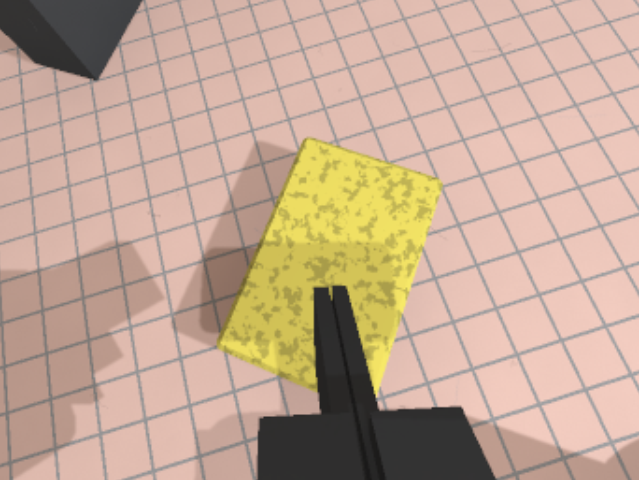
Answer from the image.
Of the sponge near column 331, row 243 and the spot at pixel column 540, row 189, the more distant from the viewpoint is the spot at pixel column 540, row 189.
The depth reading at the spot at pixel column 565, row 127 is 200 millimeters.
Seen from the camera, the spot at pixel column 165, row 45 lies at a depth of 215 millimeters.
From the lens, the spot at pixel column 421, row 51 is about 211 millimeters away.
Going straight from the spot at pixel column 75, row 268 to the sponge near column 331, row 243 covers 113 millimeters.
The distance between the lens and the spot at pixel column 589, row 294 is 183 millimeters.
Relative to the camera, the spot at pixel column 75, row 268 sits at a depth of 189 millimeters.
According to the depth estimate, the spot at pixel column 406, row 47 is 212 millimeters from the camera.
